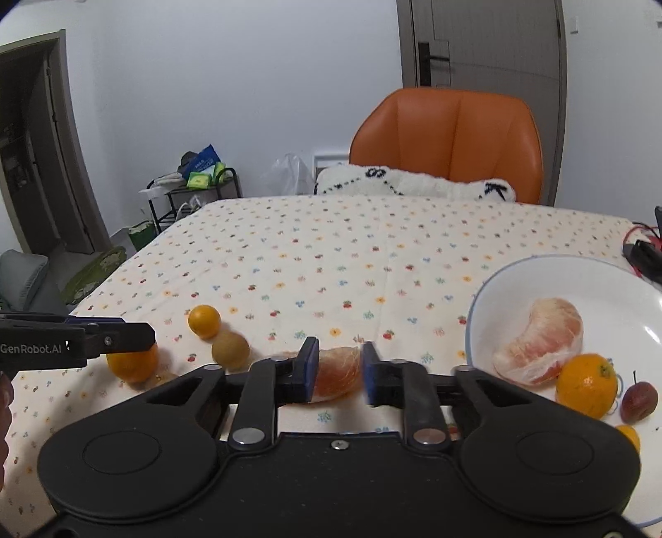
**distance from camera to the point at (381,389) (centimeters)? Reply in plain English.**
About 9.4 cm from the camera.

**How far does the white bowl lie from the point of view of this shot (centimeters)? Reply in plain English.**
The depth is 17.7 cm.

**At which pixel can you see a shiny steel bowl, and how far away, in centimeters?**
This image doesn't seem to have a shiny steel bowl in it.

**Find the depth of the pomelo segment located at (542,344). In centimeters, please. Reply in plain English.**
Maybe 14.7 cm.

